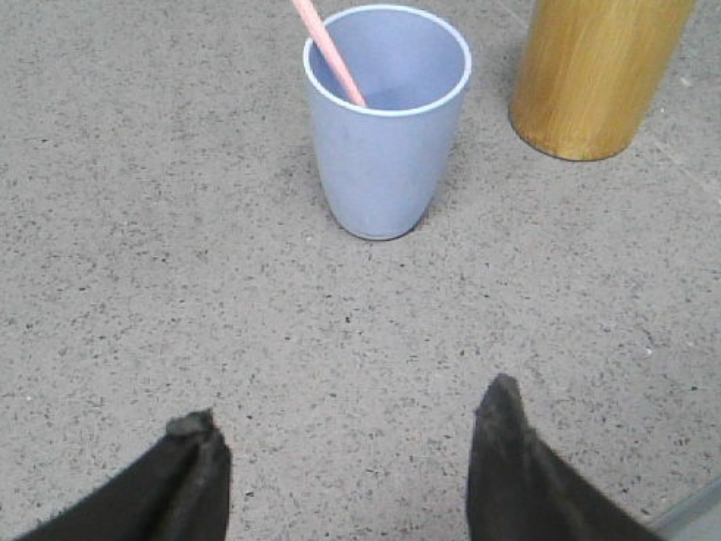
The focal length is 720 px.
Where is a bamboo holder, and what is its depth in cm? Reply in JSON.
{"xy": [604, 37], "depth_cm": 37.8}
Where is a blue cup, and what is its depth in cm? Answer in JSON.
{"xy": [382, 152], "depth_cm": 33.4}
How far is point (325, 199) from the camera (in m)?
0.426
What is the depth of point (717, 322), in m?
0.383
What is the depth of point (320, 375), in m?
0.360
